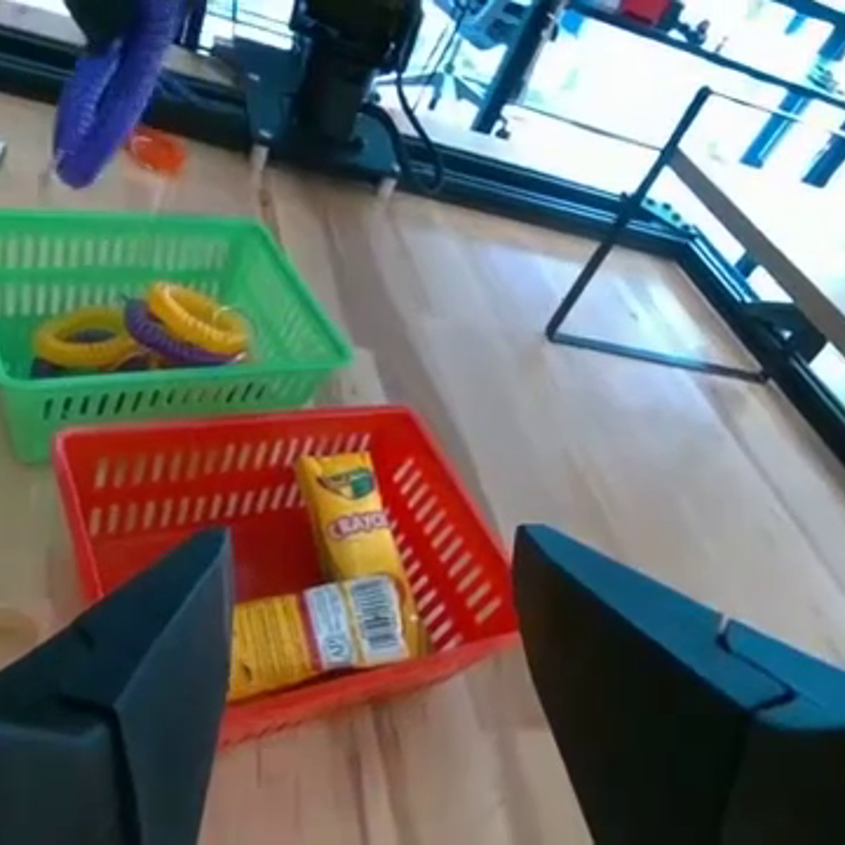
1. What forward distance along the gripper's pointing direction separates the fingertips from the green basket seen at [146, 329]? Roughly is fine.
0.22 m
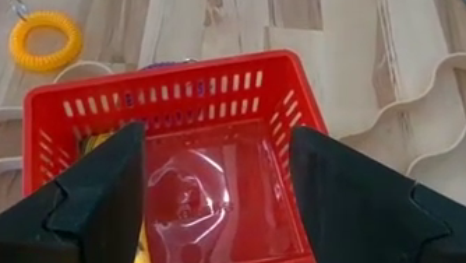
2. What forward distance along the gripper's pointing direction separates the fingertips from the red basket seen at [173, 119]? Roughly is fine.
0.16 m
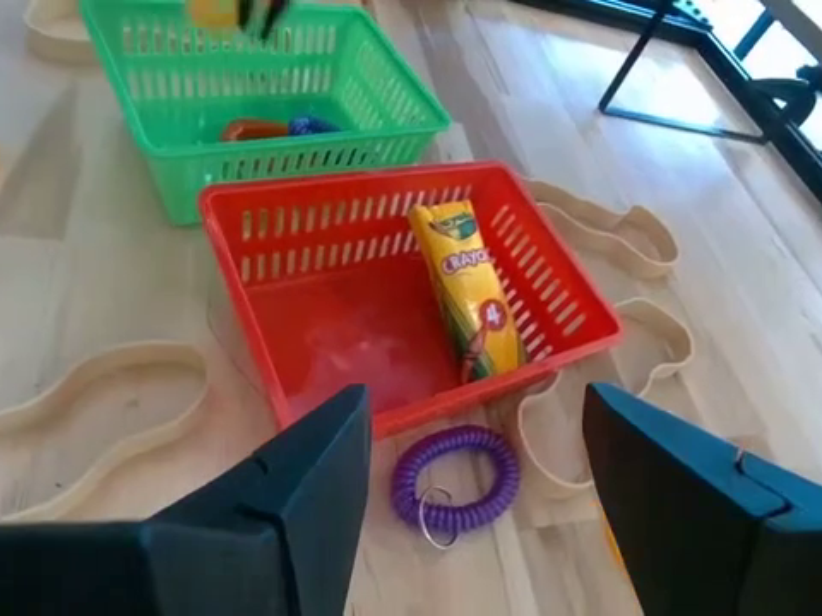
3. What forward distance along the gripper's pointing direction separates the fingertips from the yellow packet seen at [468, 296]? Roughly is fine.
0.14 m
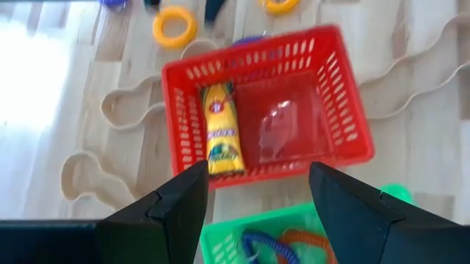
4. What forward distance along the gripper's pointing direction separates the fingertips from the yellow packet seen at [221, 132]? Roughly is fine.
0.10 m
